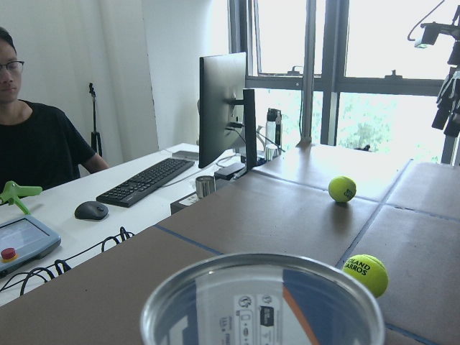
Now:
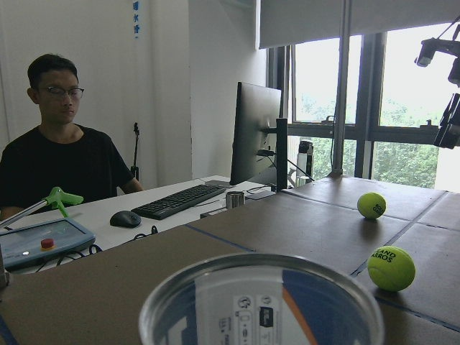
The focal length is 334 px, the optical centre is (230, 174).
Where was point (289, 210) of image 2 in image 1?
[261, 196]
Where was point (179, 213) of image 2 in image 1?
[148, 197]
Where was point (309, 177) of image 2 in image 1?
[278, 146]
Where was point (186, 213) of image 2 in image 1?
[156, 196]
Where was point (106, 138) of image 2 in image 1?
[59, 113]
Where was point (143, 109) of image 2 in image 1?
[97, 69]
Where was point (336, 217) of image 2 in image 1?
[308, 202]
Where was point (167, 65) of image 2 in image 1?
[119, 19]
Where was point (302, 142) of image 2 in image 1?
[270, 110]
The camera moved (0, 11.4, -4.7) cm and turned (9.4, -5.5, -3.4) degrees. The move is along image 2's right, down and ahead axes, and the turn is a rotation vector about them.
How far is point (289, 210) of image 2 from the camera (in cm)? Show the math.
In image 1: (261, 196)
Lens distortion: small
With the camera's turn undone = (261, 196) rotated by (-9.4, 5.5, 3.4) degrees = (292, 256)
Disparity in y = 256 - 210 = 46 px
Pixels from centre = 256 - 174 = 82 px
Depth = (focal length × move down - pixels from centre × move ahead) / disparity = (334 × 11.4 - 82 × (-4.7)) / 46 = (3807.6 - (-385.4)) / 46 = 4193 / 46 = 91.2 cm
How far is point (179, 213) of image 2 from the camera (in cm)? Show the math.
In image 1: (148, 197)
Lens distortion: small
With the camera's turn undone = (148, 197) rotated by (-9.4, 5.5, 3.4) degrees = (177, 248)
Disparity in y = 248 - 213 = 35 px
Pixels from centre = 248 - 174 = 74 px
Depth = (focal length × move down - pixels from centre × move ahead) / disparity = (334 × 11.4 - 74 × (-4.7)) / 35 = (3807.6 - (-347.8)) / 35 = 4155.4 / 35 = 118.7 cm
